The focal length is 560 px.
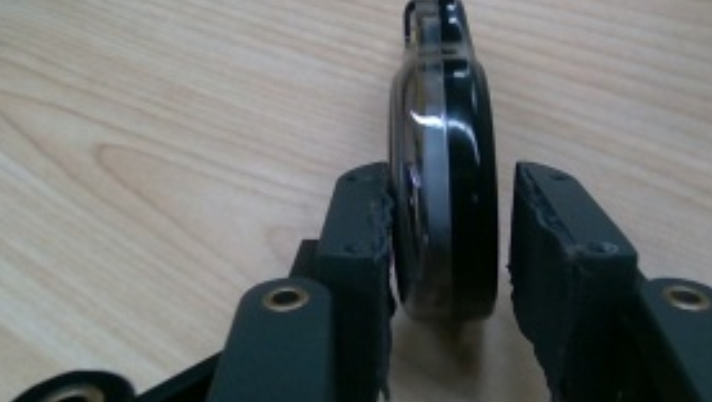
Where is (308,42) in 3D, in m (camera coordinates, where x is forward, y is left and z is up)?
(0.167, 0.014, 0.047)

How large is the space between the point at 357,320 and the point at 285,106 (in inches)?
3.65

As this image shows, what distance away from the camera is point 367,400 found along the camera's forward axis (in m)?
0.077

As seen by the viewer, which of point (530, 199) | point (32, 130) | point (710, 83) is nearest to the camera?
point (530, 199)

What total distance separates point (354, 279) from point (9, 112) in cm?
14.5

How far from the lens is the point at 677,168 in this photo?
0.412 ft

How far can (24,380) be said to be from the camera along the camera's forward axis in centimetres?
12.6

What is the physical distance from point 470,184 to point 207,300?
0.238ft

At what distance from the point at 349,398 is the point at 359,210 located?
0.026m

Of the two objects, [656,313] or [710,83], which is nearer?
[656,313]

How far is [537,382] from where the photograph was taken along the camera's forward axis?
4.21 inches

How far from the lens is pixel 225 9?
0.594 ft

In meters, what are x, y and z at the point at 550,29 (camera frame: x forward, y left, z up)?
(0.155, -0.056, 0.049)

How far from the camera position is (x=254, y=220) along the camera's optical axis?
0.137m

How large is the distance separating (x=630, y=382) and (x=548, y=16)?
12.0cm

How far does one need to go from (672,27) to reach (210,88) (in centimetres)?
13.2

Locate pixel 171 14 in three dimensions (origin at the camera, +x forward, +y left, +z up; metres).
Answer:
(0.184, 0.059, 0.061)

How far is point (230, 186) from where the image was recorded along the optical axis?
5.66 inches

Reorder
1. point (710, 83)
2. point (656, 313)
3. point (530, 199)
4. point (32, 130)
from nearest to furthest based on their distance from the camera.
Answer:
point (656, 313) < point (530, 199) < point (710, 83) < point (32, 130)

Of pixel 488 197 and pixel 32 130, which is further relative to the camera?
pixel 32 130

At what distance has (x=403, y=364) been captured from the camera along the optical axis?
0.372 feet

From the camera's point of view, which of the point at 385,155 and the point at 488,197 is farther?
the point at 385,155

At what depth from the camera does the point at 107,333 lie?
0.128 meters
